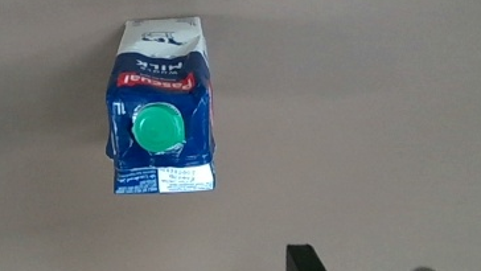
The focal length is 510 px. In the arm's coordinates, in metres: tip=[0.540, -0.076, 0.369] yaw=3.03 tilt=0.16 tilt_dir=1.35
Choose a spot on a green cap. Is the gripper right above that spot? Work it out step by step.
Green cap: pixel (159, 124)
Where the gripper would land: (157, 56)
Error right in the picture ~ 0.004 m
Error up in the picture ~ -0.023 m
Picture right, in the arm's axes = (cos(yaw), sin(yaw)) = (cos(3.03), sin(3.03)) = (-0.994, 0.111)
Picture up, in the arm's axes = (-sin(yaw), cos(yaw)) = (-0.111, -0.994)
Move = error right * picture right + error up * picture up = 0.004 * (-0.994, 0.111) + (-0.023) * (-0.111, -0.994) = (-0.001, 0.023) m
Goal = tip + move = (0.540, -0.076) + (-0.001, 0.023) = (0.539, -0.053) m
Length of the move = sqrt((-0.001)**2 + 0.023**2) = 0.023 m
Lined up (within 0.02 m)? 0.023 >= 0.02, so no
